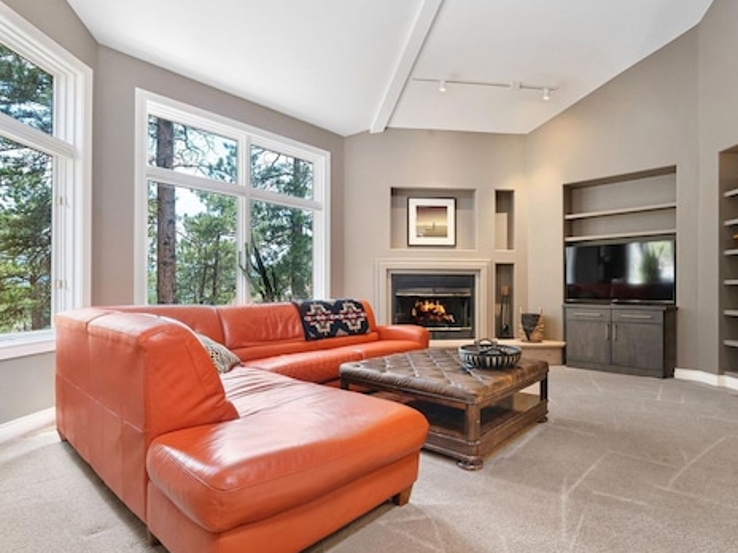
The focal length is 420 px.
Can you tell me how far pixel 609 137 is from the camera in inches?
184

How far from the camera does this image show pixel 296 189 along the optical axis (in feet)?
18.4

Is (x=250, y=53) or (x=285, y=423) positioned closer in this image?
(x=285, y=423)

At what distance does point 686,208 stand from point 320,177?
14.2 ft

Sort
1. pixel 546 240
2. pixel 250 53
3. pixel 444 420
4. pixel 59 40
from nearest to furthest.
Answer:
pixel 444 420 < pixel 59 40 < pixel 250 53 < pixel 546 240

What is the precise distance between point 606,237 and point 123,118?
5.12 meters

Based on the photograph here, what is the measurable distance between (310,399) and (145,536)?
2.44ft

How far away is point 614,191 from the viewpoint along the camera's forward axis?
492 cm

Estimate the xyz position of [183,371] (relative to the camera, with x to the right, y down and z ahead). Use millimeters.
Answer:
(-613, 325, 1499)

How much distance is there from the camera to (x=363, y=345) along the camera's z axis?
12.7ft

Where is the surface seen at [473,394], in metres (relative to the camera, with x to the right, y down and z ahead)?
(0.54, 0.60, 2.06)

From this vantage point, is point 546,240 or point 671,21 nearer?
point 671,21

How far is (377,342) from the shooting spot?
4.12m

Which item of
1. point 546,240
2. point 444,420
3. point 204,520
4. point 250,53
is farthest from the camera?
point 546,240

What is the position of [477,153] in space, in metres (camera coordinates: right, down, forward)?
(1.53, -1.69, 5.76)

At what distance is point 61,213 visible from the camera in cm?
350

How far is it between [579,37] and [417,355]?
3.44 m

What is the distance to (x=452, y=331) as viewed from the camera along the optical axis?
5.67m

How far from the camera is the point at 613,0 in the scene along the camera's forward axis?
3.50 meters

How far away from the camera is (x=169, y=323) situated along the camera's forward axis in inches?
61.6

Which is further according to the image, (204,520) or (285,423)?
(285,423)

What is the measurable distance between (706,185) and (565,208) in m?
1.59

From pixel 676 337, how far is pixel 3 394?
5531 mm
